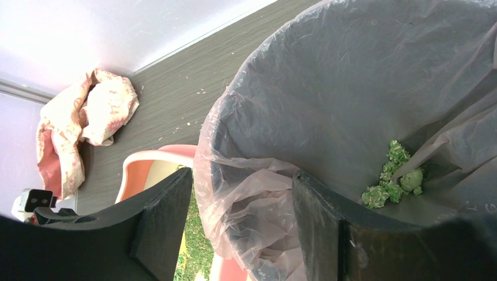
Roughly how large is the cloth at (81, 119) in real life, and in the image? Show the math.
Physical span: about 35.1 cm
Endpoints: (40, 174), (115, 75)
Span in pixels = sqrt((115 - 40)^2 + (174 - 75)^2) = 124 px
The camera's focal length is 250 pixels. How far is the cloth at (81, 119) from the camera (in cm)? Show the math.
Distance = focal length * physical span / span in pixels = 250 * 35.1 / 124 = 70.8 cm
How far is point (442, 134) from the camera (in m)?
0.21
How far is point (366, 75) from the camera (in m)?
0.24
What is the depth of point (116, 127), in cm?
66.5
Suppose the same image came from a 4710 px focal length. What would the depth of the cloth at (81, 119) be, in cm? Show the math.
Distance = focal length * physical span / span in pixels = 4710 * 35.1 / 124 = 1333.2 cm
